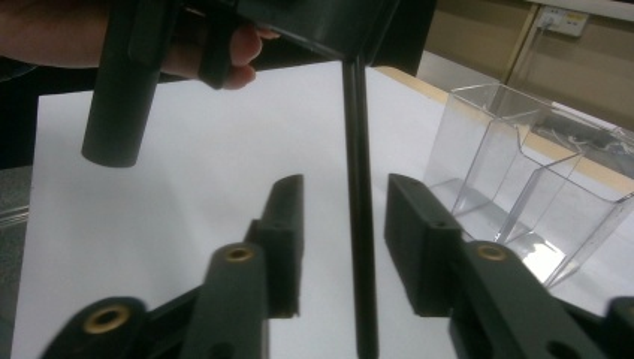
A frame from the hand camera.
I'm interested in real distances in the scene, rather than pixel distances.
distance from the spot at column 234, row 198 to the spot at column 410, row 63 - 1.27 metres.
the spot at column 574, row 56 z distance from camera - 1.33 metres.
the spot at column 606, row 35 depth value - 1.24 metres.
